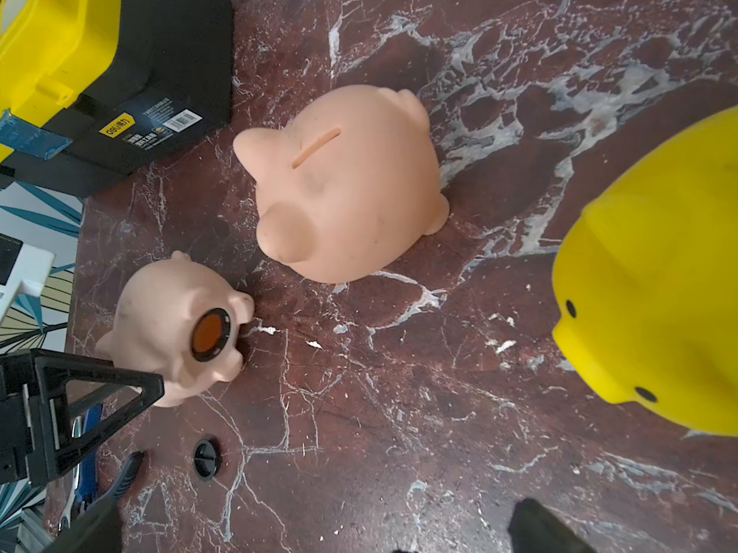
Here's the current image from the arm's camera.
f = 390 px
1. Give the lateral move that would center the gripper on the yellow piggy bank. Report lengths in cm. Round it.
12 right
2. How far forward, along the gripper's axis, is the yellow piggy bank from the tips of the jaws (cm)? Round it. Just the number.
4
